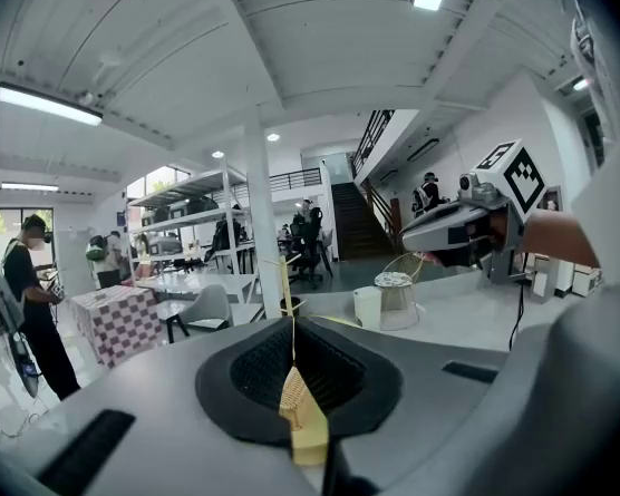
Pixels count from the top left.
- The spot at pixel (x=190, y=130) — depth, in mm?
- Maybe 1842 millimeters.
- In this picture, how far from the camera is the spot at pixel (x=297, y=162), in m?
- The camera is 7.170 meters from the spot at pixel (x=297, y=162).
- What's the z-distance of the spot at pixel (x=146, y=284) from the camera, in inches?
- Maybe 68.2 inches.
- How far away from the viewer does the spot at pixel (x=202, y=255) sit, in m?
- 1.567 meters.
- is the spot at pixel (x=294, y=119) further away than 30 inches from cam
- Yes.
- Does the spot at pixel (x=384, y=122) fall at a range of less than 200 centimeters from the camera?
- No.
